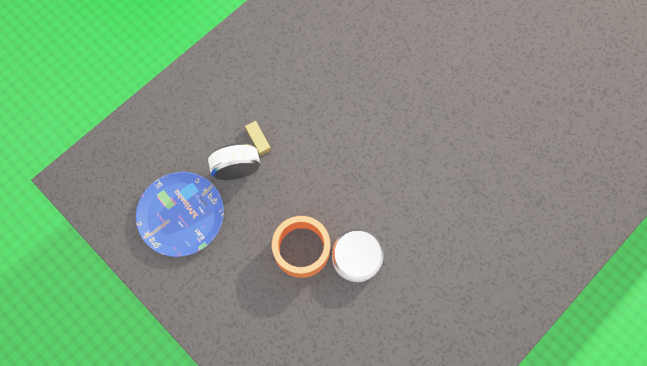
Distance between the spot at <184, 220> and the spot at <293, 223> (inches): 7.7
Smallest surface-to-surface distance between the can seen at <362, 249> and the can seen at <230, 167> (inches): 7.2
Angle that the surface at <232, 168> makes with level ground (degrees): 90
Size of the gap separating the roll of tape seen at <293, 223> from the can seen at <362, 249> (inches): 0.2
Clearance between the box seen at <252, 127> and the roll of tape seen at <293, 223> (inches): 5.5
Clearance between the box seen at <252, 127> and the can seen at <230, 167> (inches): 0.4
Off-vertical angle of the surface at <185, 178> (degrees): 55
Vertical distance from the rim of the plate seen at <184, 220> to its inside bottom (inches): 0.4
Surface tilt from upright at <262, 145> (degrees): 89
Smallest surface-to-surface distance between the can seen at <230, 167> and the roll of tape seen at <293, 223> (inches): 4.2
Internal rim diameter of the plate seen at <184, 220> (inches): 5.8
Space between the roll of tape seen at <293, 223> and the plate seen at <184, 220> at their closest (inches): 3.8
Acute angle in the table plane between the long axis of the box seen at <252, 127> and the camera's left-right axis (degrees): 62
